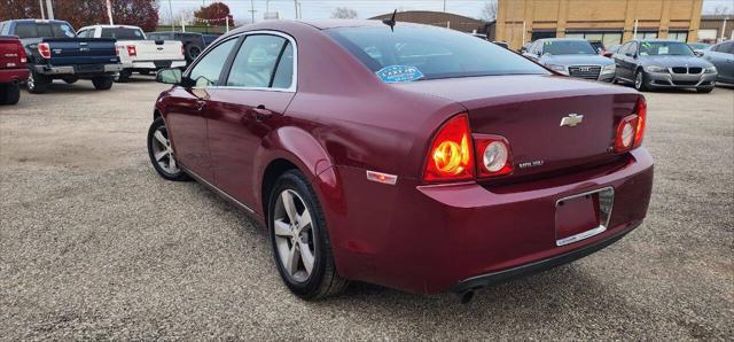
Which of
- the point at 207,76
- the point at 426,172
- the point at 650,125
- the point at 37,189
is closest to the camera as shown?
the point at 426,172

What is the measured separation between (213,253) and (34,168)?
3494 millimetres

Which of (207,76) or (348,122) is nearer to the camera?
(348,122)

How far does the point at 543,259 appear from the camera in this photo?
2.30 m

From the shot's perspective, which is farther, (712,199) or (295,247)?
(712,199)

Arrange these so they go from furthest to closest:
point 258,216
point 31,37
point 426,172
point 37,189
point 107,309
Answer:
point 31,37 → point 37,189 → point 258,216 → point 107,309 → point 426,172

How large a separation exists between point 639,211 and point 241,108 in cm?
228

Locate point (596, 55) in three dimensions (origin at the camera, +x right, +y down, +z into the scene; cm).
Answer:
(593, -297, 1402)

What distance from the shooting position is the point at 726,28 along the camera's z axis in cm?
6312

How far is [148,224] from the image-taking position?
4.04 metres

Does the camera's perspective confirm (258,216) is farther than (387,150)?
Yes

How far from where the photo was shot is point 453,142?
2139mm

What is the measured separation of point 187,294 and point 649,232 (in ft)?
10.2

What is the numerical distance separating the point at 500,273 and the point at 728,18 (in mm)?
75197

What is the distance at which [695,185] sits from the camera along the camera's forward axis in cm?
505

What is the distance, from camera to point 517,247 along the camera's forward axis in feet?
7.30

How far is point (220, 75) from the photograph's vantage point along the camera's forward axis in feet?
12.7

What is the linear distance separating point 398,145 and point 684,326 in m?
1.69

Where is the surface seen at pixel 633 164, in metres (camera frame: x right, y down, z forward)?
(1.33, -0.03, 2.72)

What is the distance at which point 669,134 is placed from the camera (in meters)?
7.73

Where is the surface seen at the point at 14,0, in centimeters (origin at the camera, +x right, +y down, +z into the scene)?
(-2655, -1282, 4094)

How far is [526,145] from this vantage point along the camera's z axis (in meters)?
2.27

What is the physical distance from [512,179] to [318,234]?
0.95 meters
